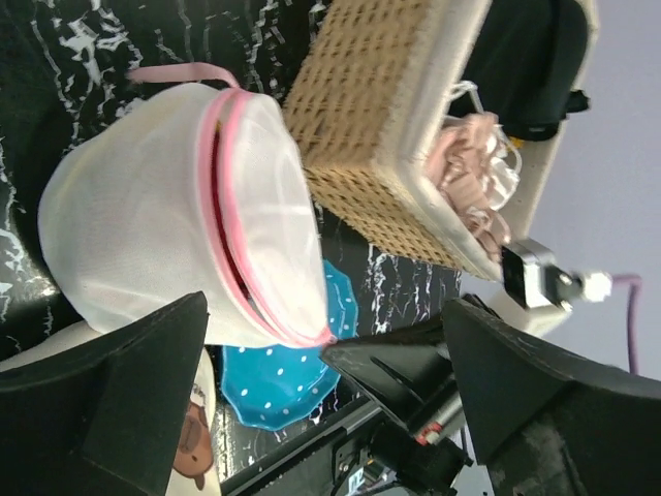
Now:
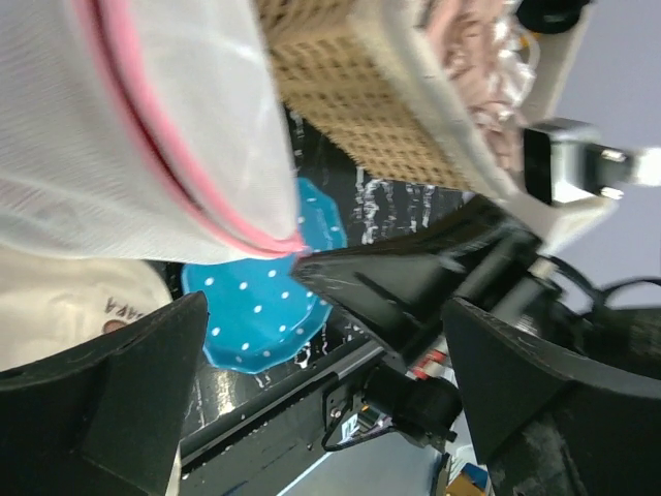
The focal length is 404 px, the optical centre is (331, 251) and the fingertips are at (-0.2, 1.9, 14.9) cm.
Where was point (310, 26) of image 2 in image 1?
[338, 158]
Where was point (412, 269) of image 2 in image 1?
[416, 355]
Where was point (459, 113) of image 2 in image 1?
[456, 226]
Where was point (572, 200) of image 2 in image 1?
[539, 306]
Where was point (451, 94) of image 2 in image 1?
[450, 214]
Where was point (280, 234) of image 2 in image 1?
[317, 331]
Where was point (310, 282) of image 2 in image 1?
[335, 364]
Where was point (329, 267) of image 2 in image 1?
[351, 352]
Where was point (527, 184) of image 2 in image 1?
[510, 289]
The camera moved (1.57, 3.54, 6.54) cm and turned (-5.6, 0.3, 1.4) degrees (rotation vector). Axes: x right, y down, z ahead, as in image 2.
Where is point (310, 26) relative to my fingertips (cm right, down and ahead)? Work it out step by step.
Match in image 1: (338, 158)
Lens distortion: small
Corrected for the turn = (338, 158) rotated by (5.6, -0.3, -1.4) degrees = (333, 115)
Parallax in y = 115 - 26 = 89 px
Pixels from centre = 115 - 251 = -136 px
Depth = (focal length * move down - pixels from centre * move ahead) / parallax = (404 * 3.54 - (-136) * 6.54) / 89 = (1430.16 - (-889.44)) / 89 = 2319.6 / 89 = 26.1 cm
Right of the camera ≈ -1.4 cm
Down from the camera ≈ -14.7 cm
Offset = (right, down, depth) - fingertips = (-1.4, -14.7, 26.1) - (-0.2, 1.9, 14.9) = (-1.2, -16.6, 11.2) cm
Would the fingertips close on that exact spot? no
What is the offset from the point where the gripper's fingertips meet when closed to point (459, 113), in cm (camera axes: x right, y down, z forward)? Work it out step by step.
Match in image 1: (456, 226)
Lens distortion: small
Corrected for the turn = (456, 226) rotated by (5.6, -0.3, -1.4) degrees = (454, 183)
Parallax in y = 183 - 113 = 70 px
Pixels from centre = 183 - 251 = -68 px
Depth = (focal length * move down - pixels from centre * move ahead) / parallax = (404 * 3.54 - (-68) * 6.54) / 70 = (1430.16 - (-444.72)) / 70 = 1874.88 / 70 = 26.8 cm
Right of the camera = (x - centre x) * depth / focal length = (459 - 331) * 26.8 / 404 = 8.5 cm
Down from the camera = (y - centre y) * depth / focal length = (113 - 251) * 26.8 / 404 = -9.2 cm
Offset = (right, down, depth) - fingertips = (8.5, -9.2, 26.8) - (-0.2, 1.9, 14.9) = (8.7, -11.1, 11.9) cm
Would the fingertips close on that exact spot? no
